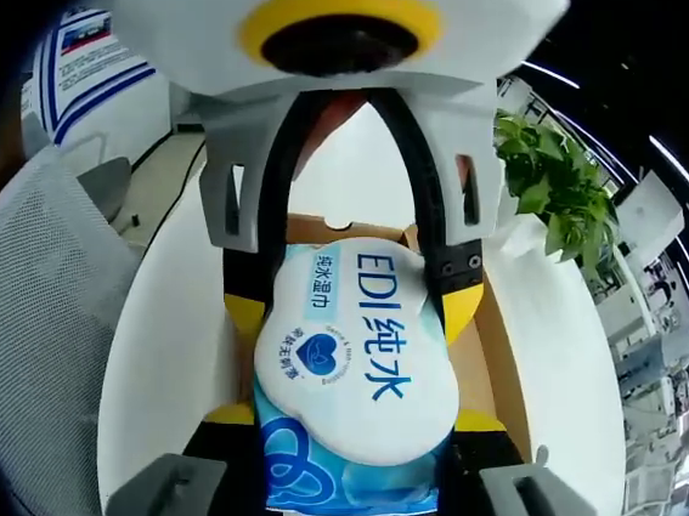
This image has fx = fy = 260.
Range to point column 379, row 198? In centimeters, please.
Somewhere near 46.9 centimeters.
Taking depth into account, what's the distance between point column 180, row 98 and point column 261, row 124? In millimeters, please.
It comes to 2576 millimeters.
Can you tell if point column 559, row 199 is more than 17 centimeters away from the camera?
yes
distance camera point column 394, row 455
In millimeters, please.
It's about 58 millimeters away.
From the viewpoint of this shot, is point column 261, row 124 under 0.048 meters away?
no
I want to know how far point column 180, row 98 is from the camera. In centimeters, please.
It's about 163.1 centimeters away.
